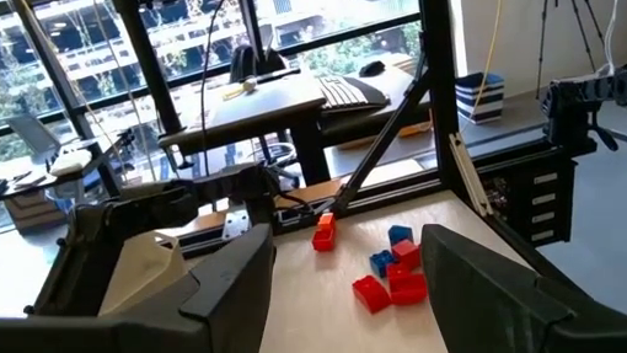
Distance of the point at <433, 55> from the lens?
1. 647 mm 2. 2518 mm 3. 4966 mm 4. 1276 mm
1. 647 mm
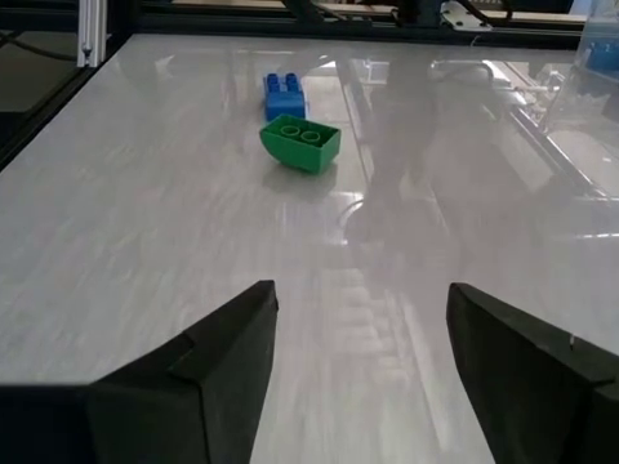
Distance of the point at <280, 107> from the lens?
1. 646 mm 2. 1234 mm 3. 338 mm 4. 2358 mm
3. 338 mm
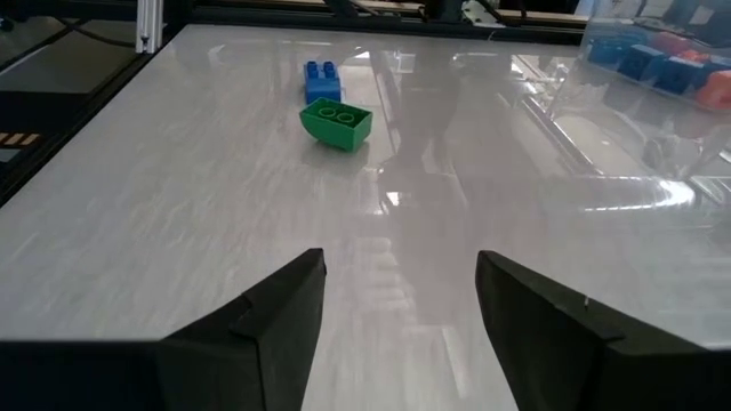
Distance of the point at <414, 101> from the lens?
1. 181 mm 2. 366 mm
2. 366 mm
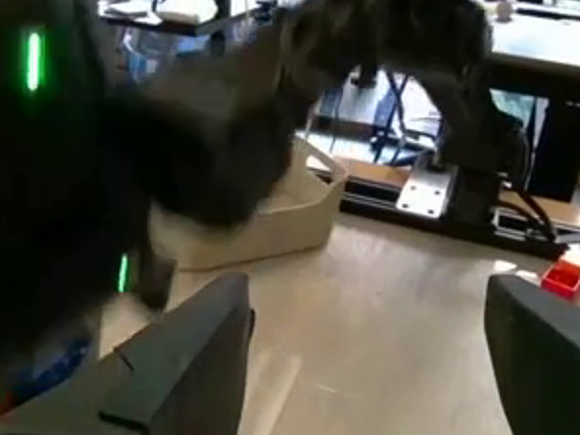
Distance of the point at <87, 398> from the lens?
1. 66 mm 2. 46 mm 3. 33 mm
1. 66 mm
